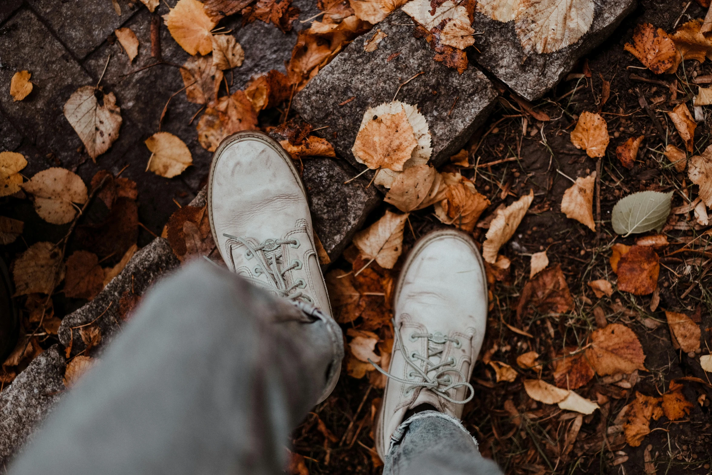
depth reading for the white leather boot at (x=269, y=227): 53.1 centimetres
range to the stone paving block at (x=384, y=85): 50.3 centimetres
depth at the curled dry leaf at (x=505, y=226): 53.5 centimetres
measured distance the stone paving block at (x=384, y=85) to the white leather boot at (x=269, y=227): 19.7 centimetres
